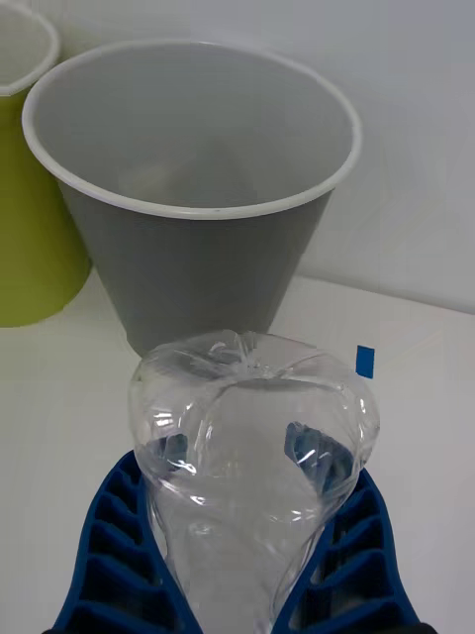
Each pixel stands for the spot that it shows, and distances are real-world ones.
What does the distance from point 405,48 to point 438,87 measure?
0.042m

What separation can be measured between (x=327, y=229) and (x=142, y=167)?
0.680ft

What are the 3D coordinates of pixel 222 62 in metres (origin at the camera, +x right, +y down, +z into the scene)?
(-0.009, -0.207, 0.310)

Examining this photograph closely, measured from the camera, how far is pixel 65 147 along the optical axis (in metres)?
0.273

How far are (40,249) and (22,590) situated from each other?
0.271 metres

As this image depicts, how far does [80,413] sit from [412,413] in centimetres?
32.5

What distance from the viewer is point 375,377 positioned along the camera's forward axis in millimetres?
412

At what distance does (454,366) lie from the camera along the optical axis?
43.0cm

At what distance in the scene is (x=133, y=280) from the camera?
0.259 metres

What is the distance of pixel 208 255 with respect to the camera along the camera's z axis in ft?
0.731

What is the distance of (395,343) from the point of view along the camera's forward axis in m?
0.442

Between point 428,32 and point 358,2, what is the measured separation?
0.055m

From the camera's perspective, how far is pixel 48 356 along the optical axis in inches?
15.46

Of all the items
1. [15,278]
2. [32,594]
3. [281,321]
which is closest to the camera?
[32,594]

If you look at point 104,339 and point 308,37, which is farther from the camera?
point 104,339

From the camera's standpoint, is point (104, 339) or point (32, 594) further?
point (104, 339)

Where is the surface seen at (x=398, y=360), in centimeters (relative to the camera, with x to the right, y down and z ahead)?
(18.2, 4.4, 42.9)

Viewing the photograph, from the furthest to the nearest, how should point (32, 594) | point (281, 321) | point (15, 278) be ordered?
point (281, 321) → point (15, 278) → point (32, 594)

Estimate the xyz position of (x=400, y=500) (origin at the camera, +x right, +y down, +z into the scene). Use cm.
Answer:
(14.8, 16.0, 34.1)

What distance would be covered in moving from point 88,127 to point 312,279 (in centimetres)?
30.0

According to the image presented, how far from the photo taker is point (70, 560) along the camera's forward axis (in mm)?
294

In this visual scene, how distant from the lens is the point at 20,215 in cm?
30.6
